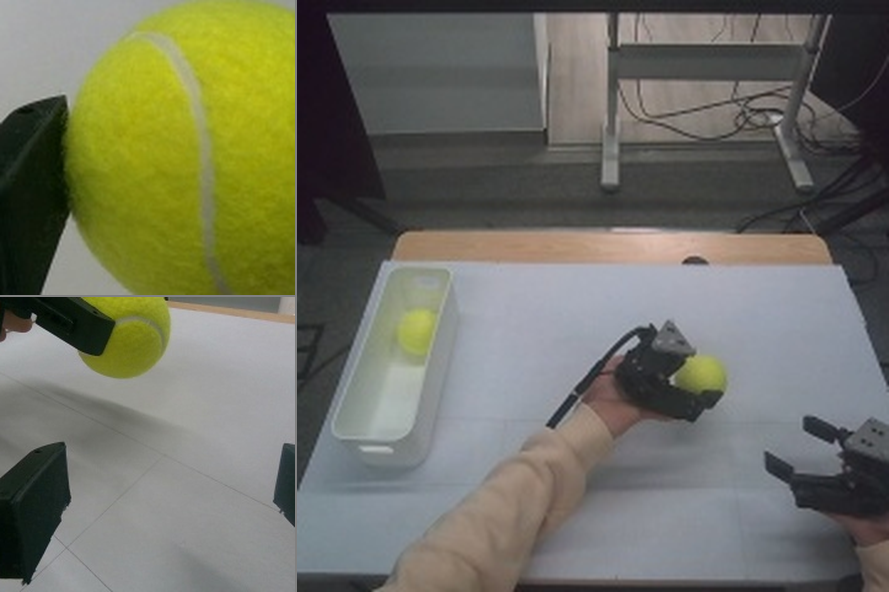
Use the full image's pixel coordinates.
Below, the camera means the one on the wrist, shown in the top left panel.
> How far is the yellow tennis ball @ (226, 158) from where the picture was taken? Answer in a sentence.
The depth is 75mm.
> The surface at (216, 213): more than 30mm from the lens or not?
yes
> Tell me by how much the surface at (85, 283) is farther from the camera than the surface at (66, 171). Tell me briefly.
Estimated 64mm.
> Let me know the depth of the surface at (268, 81). Tell me briefly.
Looks like 77mm.
> Tell me how far into the scene the surface at (233, 279) sits, measured from the camera. Tell me briefly.
Close to 80mm.
> Estimate how far from the lens the surface at (293, 34) is. Tell me briefly.
83mm or so.
